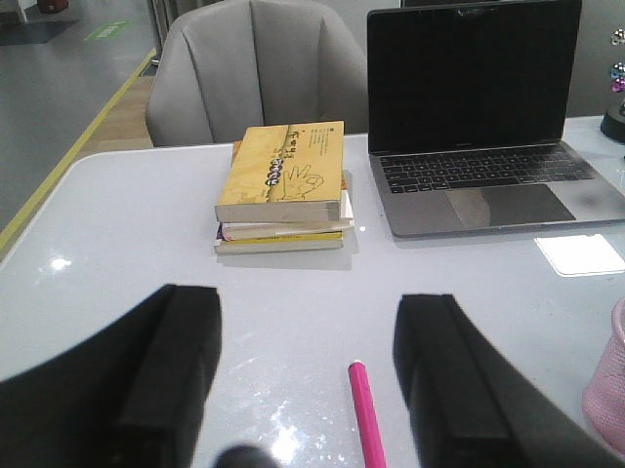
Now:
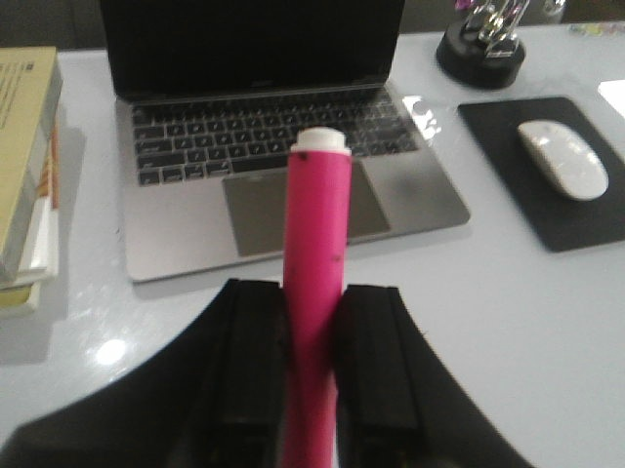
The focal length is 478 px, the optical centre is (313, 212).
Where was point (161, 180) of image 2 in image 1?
[404, 191]
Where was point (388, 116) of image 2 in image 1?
[564, 160]
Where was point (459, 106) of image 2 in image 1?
[623, 157]
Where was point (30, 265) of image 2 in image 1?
[345, 216]
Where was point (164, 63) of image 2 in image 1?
[401, 131]
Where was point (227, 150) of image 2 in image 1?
[444, 177]
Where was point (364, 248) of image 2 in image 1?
[555, 231]
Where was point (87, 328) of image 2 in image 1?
[371, 258]
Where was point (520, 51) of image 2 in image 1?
out of view
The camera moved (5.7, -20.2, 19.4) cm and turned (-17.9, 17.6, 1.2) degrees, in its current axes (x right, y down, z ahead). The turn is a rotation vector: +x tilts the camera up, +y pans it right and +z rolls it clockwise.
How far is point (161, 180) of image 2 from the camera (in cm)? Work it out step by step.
Same point in image 1: (404, 191)
Lens distortion: small
Corrected for the turn = (404, 191) rotated by (17.9, -17.6, -1.2) degrees = (254, 34)
Disparity in y = 34 - 180 = -146 px
Pixels from centre = 34 - 212 = -178 px
Depth = (focal length * move down - pixels from centre * move ahead) / disparity = (478 * (-20.2) - (-178) * 19.4) / (-146) = (-9655.6 - (-3453.2)) / (-146) = -6202.4 / (-146) = 42.5 cm
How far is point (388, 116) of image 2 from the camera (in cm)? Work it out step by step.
Same point in image 1: (564, 160)
Lens distortion: small
Corrected for the turn = (564, 160) rotated by (17.9, -17.6, -1.2) degrees = (407, 8)
Disparity in y = 8 - 116 = -108 px
Pixels from centre = 8 - 212 = -204 px
Depth = (focal length * move down - pixels from centre * move ahead) / disparity = (478 * (-20.2) - (-204) * 19.4) / (-108) = (-9655.6 - (-3957.6)) / (-108) = -5698 / (-108) = 52.8 cm
